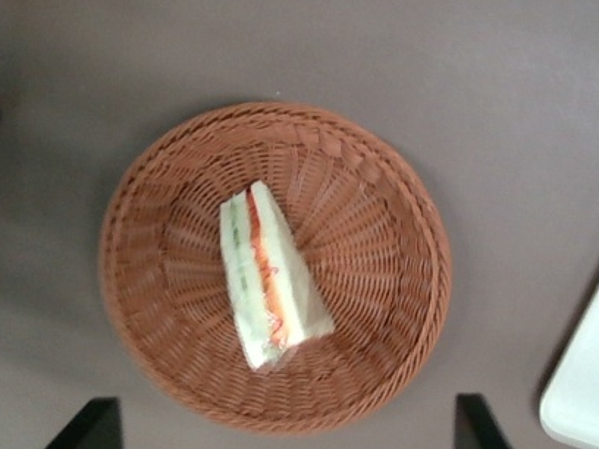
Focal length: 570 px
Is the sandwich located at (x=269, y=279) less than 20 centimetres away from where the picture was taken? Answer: Nope
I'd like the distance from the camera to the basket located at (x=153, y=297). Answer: Roughly 53.4 centimetres from the viewpoint.
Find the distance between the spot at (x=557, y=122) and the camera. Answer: Close to 47.0 centimetres.
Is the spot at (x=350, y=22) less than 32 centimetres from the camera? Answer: Nope
